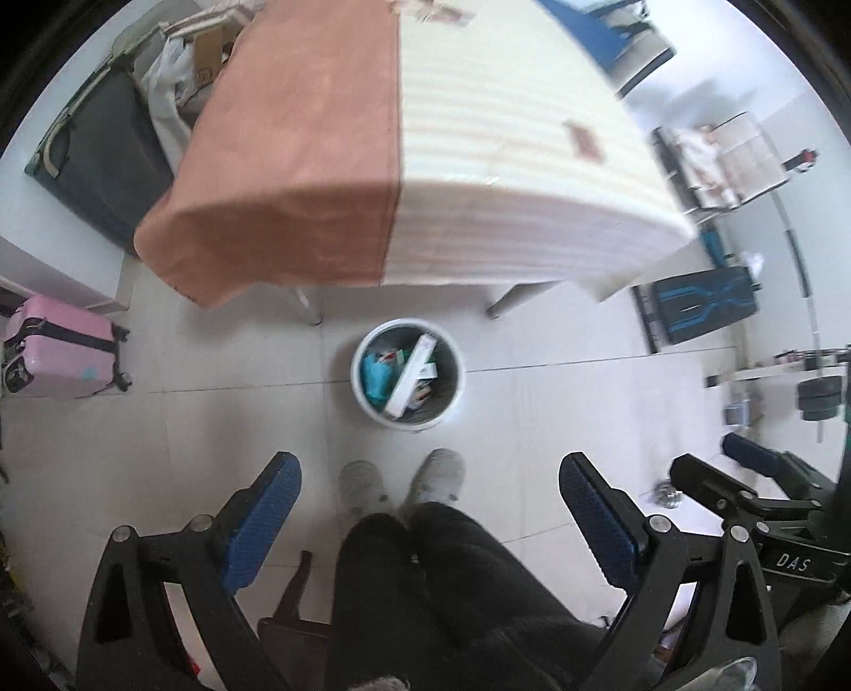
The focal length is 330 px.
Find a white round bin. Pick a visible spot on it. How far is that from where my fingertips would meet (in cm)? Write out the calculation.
Where the fingertips would meet: pixel (431, 447), depth ≈ 13.1 cm
White round bin: pixel (357, 393), depth ≈ 68.7 cm
Ahead = object depth − fingertip depth = 68.7 − 13.1 = 55.6 cm
Right of the fingertips ≈ -16.1 cm
Down from the fingertips ≈ 3.2 cm
Straight-line distance = √(ahead² + right² + down²) = √(55.6² + (-16.1)² + 3.2²) = 58.0 cm
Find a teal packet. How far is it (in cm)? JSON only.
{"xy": [375, 375], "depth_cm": 75.9}
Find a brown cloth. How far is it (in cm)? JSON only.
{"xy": [298, 159], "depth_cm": 25.5}
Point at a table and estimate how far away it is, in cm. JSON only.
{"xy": [506, 176], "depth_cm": 29.3}
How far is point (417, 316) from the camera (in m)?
1.005
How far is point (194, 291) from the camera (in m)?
0.356
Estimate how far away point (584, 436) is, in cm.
106.3
